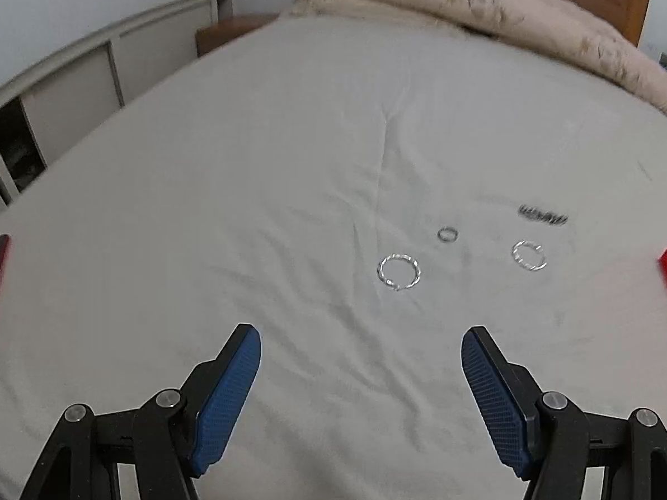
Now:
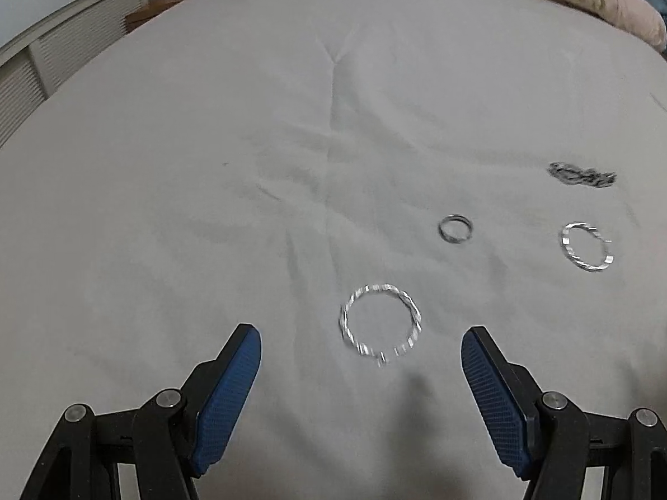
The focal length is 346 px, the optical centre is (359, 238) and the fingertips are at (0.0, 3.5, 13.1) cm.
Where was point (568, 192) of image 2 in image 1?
[527, 224]
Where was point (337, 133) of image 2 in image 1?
[384, 172]
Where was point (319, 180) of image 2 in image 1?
[373, 198]
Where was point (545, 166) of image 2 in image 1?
[516, 207]
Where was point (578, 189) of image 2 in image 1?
[535, 224]
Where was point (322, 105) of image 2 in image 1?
[375, 152]
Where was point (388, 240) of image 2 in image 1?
[407, 236]
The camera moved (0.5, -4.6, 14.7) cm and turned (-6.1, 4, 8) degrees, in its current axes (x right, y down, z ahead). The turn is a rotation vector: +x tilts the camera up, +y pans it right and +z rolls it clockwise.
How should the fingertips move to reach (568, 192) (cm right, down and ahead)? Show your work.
Same point in image 1: (527, 224)
Lens distortion: too large to triangulate
Estimated depth ≈ 22.7 cm
Right of the camera ≈ 15.9 cm
Down from the camera ≈ -3.5 cm
From the fingertips = (right, down, depth) − fingertips = (15.9, -3.5, 22.7) − (0.0, 3.5, 13.1) = (15.9, -7.0, 9.6) cm
Between the fingers? no
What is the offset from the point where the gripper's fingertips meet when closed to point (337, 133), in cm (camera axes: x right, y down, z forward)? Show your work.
Same point in image 1: (384, 172)
Lens distortion: too large to triangulate
Estimated depth ≈ 26.0 cm
Right of the camera ≈ -1.8 cm
Down from the camera ≈ -8.2 cm
From the fingertips = (right, down, depth) − fingertips = (-1.8, -8.2, 26.0) − (0.0, 3.5, 13.1) = (-1.8, -11.7, 12.9) cm
Between the fingers? no
